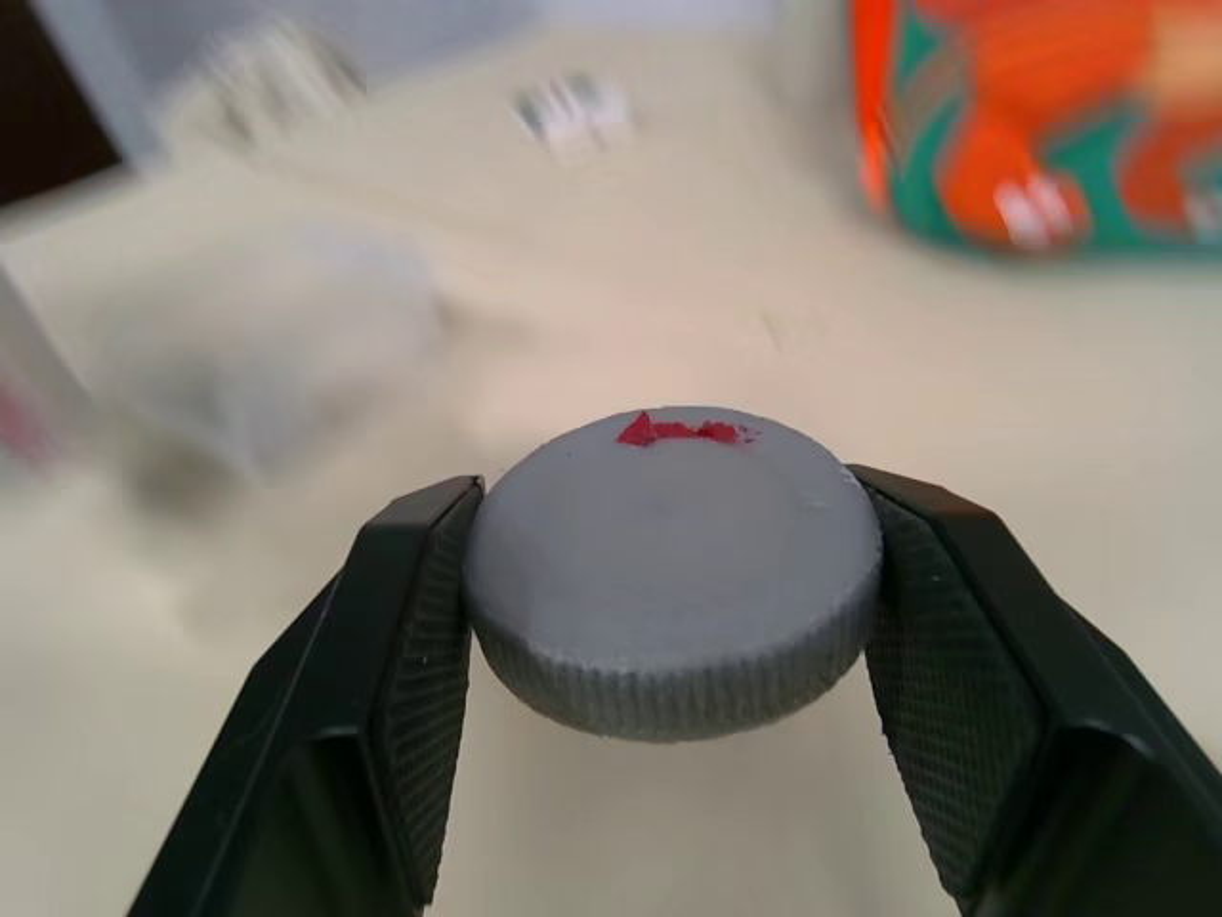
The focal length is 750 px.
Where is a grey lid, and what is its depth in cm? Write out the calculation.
Location: (669, 591)
Endpoints: (468, 604), (882, 542)
Apparent span = √((882 − 468)² + (604 − 542)²) = 419 px
Physical span ≈ 4.5 cm
Depth = focal length × physical span ÷ apparent span = 750 × 4.5 ÷ 419 = 8.1 cm
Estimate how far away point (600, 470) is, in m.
0.094
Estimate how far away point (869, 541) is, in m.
0.080
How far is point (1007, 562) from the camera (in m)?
0.069
